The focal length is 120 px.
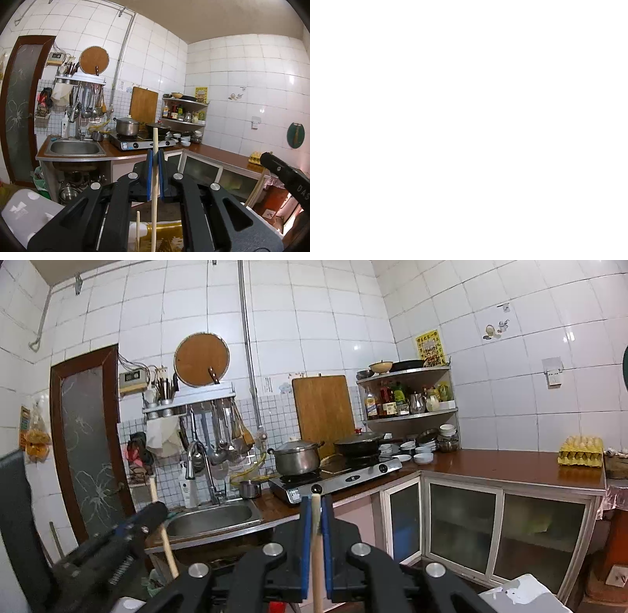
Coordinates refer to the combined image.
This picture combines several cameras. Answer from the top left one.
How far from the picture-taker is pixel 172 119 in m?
1.823

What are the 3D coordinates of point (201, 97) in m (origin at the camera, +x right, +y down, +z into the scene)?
(0.793, -0.448, 1.929)

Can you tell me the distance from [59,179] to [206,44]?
320.3 cm

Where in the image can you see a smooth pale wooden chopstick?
(155,174)

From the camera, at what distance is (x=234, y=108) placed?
1474 mm

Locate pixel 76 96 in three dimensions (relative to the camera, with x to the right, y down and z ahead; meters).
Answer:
(-0.829, -0.281, 1.050)

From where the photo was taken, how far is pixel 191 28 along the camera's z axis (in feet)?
5.091

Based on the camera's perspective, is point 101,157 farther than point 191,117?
No

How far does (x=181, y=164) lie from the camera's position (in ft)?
4.774

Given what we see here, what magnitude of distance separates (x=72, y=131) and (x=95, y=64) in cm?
80.5

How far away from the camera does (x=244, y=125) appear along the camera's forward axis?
1.345 metres

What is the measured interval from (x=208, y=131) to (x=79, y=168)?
179.9 centimetres

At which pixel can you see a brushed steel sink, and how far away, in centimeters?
(75, 148), 85.0 centimeters

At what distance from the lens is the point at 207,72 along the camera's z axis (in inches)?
72.07

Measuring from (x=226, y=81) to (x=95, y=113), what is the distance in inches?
74.94

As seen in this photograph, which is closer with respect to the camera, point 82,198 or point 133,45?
point 82,198

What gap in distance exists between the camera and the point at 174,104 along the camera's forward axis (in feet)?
6.130

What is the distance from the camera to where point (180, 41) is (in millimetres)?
1978

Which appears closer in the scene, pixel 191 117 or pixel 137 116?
pixel 137 116
